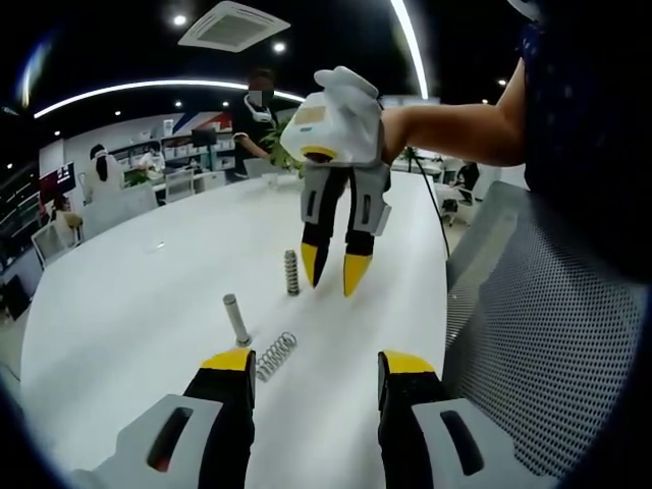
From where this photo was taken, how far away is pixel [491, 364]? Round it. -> 13 cm.
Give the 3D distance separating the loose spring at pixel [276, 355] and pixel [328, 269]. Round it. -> 17 cm.
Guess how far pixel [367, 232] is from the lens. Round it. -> 19 cm.
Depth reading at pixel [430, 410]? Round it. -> 5 cm.
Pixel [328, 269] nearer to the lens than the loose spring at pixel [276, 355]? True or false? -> False.
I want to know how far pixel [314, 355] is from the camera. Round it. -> 19 cm.
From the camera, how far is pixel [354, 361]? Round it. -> 18 cm.
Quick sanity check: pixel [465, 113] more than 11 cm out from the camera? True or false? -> True.
